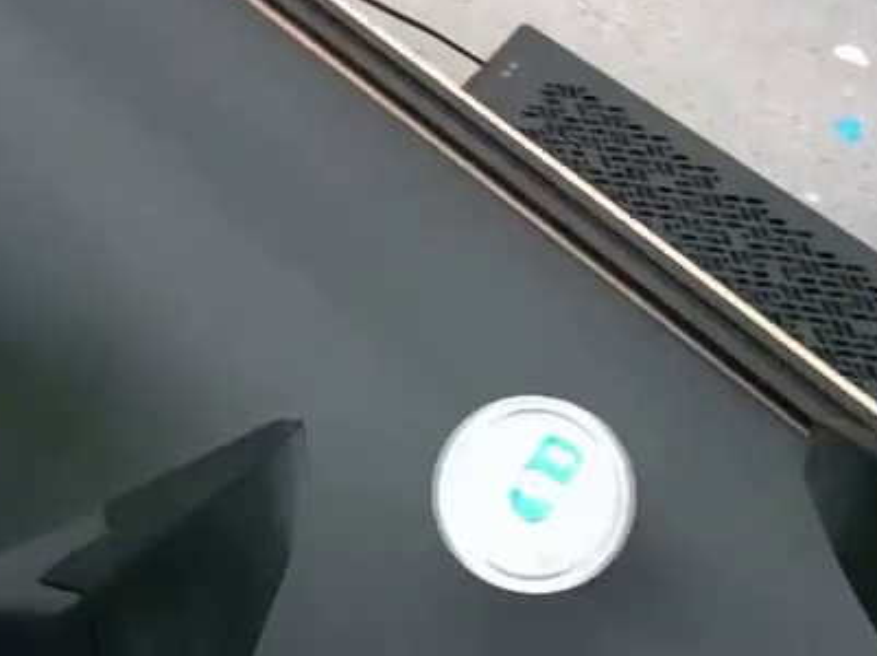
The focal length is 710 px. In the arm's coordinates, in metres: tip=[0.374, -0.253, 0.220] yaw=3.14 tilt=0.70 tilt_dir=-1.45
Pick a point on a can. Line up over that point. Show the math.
Can: at (530, 477)
Going straight down, the gripper lands at: (563, 494)
Gap right in the image: about -0.009 m
Gap up in the image: about 0.004 m
Image right, in the arm's axes = (cos(yaw), sin(yaw)) = (cos(3.14), sin(3.14)) = (-1.000, 0.002)
Image up, in the arm's axes = (-sin(yaw), cos(yaw)) = (-0.002, -1.000)
Move = gap right * image right + gap up * image up = -0.009 * (-1.000, 0.002) + 0.004 * (-0.002, -1.000) = (0.009, -0.004) m
New position = tip + move = (0.374, -0.253) + (0.009, -0.004) = (0.383, -0.257) m
Distance to move = sqrt(0.009^2 + (-0.004)^2) = 0.010 m
Lined up before moving (within 0.02 m)? 0.010 < 0.02, so yes
